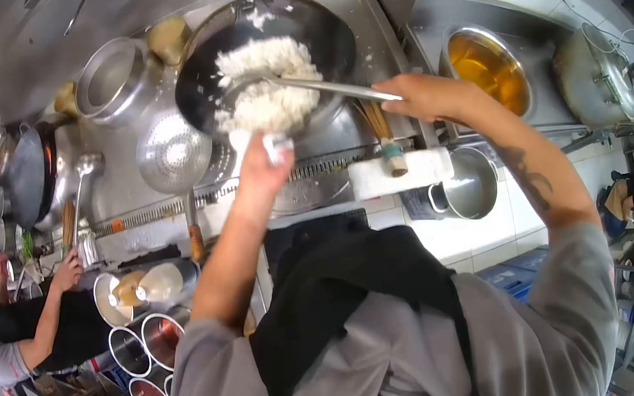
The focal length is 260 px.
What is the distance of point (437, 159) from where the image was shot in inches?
26.17

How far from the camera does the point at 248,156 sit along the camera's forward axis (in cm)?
40.1

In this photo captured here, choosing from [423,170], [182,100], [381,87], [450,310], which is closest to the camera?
[450,310]

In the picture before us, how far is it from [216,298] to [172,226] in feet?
1.423

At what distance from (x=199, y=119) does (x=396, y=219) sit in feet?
3.817

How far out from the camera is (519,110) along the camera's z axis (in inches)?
20.54

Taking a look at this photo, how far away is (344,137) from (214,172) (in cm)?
40.4

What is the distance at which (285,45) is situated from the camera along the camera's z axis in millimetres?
524

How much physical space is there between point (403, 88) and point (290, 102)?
280mm

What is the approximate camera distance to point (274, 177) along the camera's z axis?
0.408 metres

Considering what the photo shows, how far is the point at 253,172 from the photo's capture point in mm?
395

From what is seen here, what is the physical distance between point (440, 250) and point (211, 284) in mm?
1496

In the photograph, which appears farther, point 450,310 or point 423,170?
point 423,170

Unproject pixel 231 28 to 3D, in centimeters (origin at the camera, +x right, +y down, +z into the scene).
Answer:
(-23.4, -49.1, 61.0)

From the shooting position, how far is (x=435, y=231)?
1.521m

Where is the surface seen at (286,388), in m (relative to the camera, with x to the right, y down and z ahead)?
(-0.023, 0.161, 0.179)

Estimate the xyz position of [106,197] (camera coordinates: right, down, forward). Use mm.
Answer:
(-790, -21, 759)

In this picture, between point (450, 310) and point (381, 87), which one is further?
point (381, 87)

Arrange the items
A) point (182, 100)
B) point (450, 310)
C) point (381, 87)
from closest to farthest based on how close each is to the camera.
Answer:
point (450, 310) < point (381, 87) < point (182, 100)

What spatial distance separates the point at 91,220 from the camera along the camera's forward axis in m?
0.755

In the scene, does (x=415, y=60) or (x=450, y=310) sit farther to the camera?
(x=415, y=60)

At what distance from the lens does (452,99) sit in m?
0.281

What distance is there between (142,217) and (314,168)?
625 mm
